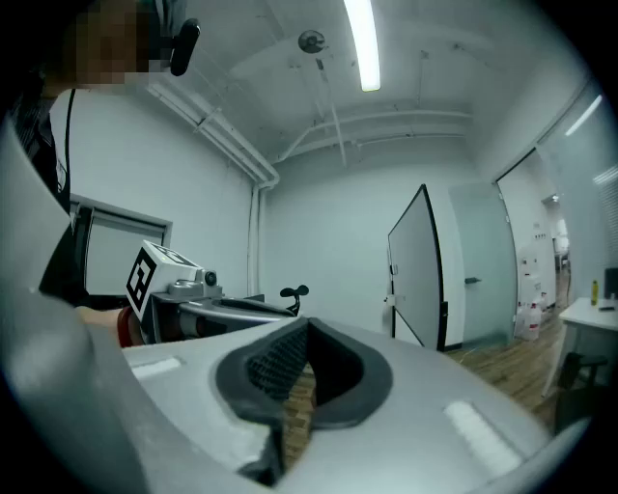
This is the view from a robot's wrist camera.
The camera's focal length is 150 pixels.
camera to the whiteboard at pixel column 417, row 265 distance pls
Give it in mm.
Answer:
833 mm.
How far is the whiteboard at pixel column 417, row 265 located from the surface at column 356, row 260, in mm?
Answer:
1135 mm.
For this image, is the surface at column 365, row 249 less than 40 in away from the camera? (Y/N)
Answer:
N.
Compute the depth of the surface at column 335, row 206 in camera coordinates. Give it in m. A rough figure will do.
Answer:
2.18 m.
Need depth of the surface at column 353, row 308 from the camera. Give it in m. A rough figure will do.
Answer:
1.88 m.
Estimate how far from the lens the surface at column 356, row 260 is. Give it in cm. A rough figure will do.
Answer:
196 cm.
